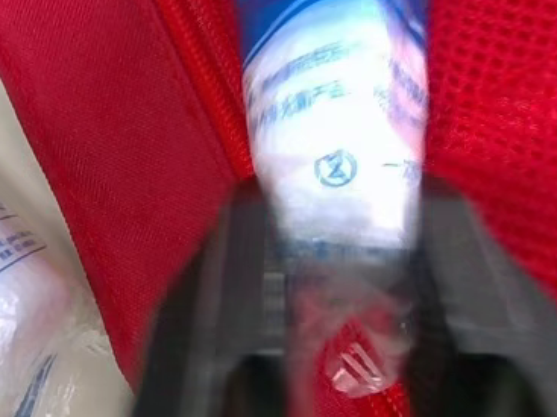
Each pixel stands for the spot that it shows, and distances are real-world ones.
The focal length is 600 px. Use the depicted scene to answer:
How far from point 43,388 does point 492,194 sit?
86 mm

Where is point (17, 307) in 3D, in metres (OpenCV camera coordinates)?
(-0.041, 0.015, 0.094)

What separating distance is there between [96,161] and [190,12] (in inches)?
1.24

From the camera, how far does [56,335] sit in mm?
103

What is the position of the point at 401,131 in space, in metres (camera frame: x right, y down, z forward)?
(0.015, -0.010, 0.073)

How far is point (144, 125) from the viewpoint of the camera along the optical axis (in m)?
0.103

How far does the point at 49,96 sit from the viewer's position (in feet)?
0.344

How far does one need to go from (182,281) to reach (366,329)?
2.4 cm

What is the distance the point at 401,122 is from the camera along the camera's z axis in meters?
0.073

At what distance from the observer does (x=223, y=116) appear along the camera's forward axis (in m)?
0.101

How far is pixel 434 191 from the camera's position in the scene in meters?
0.077

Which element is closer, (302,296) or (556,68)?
(302,296)

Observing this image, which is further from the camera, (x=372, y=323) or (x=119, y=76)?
(x=119, y=76)

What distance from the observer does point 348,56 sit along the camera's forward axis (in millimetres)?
73

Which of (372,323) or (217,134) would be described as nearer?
(372,323)

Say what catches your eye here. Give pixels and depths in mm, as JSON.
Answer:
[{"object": "blue-and-white bandage roll", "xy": [333, 32], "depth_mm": 74}]

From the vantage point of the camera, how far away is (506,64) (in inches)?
4.10

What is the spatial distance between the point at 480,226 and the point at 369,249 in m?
0.013
